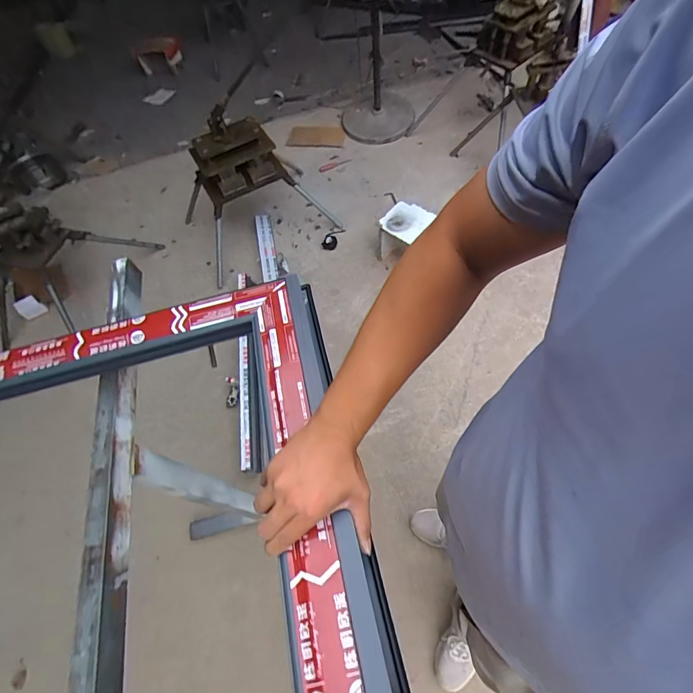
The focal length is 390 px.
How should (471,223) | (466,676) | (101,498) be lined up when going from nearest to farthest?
(471,223) → (101,498) → (466,676)

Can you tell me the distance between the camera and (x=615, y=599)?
19.3 centimetres

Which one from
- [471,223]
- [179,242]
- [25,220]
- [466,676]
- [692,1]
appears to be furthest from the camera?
[179,242]

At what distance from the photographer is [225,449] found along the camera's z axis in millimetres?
1409

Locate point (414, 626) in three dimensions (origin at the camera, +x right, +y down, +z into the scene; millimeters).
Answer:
(198, 809, 1118)

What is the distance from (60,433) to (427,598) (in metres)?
1.585

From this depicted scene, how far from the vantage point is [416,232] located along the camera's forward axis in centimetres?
162.3

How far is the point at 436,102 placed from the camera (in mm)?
2158

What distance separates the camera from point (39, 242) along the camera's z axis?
1463mm

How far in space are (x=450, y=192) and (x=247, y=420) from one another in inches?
62.57

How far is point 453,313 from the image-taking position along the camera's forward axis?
1.344ft

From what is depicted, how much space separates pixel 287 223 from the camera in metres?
1.974

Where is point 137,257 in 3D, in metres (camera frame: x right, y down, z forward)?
(-0.959, -0.411, 1.777)

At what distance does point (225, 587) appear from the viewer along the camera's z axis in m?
1.276

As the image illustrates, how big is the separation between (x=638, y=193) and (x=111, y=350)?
67.3 centimetres

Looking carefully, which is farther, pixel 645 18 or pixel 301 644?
pixel 301 644

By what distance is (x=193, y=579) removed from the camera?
128.8cm

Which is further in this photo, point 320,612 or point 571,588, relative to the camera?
point 320,612

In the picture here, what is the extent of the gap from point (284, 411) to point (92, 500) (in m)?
0.338

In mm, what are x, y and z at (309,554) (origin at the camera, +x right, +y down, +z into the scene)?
(-38, 216, 401)

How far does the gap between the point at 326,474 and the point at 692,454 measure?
0.302m

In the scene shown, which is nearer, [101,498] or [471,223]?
[471,223]

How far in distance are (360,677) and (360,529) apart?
122mm
